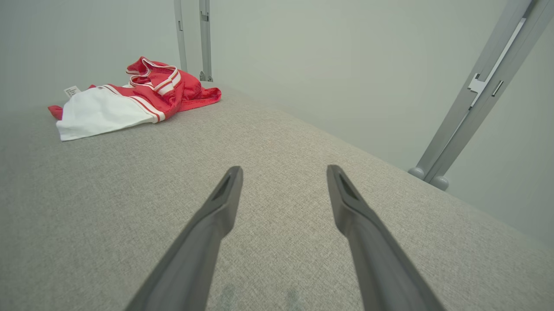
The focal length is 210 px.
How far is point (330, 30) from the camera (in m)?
0.558
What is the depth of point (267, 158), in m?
0.283
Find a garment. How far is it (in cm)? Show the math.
Pixel: (108, 108)
Opposite edges: (57, 121), (190, 75)
Size in pixels = sqrt((190 - 57)^2 + (121 - 75)^2) = 141 px
True size ≈ 21.0 cm
Distance = focal length * true size / size in pixels = 210 * 21.0 / 141 = 31.3 cm
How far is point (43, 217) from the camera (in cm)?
17.8
